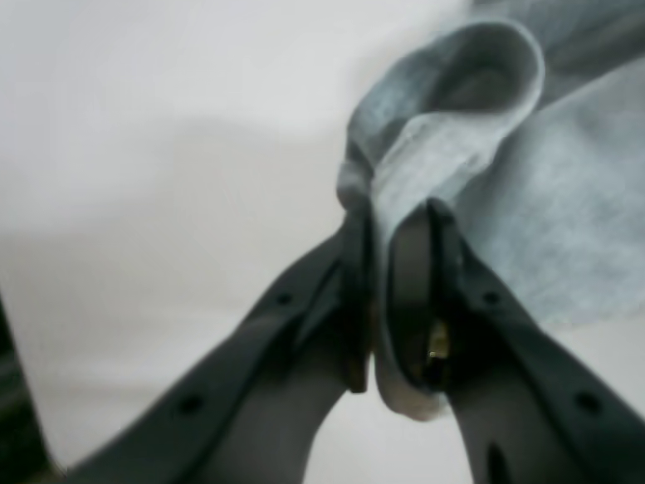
Estimate the distance from the camera to the point at (46, 155).
=> Estimated at 297 millimetres.
Which is farther out, the point at (291, 387) or the point at (90, 124)?
=> I think the point at (90, 124).
From where this photo was taken, how far away is the point at (264, 253)?
=> Roughly 260 millimetres.
Please report the distance between the lens and the point at (591, 263).
=> Roughly 161 millimetres.
Tell me if the point at (34, 372) is farther away than the point at (228, 59). Return a boolean.
=> True
Estimate the real-world distance between the point at (228, 59) and the point at (291, 387).
=> 210 millimetres or so.
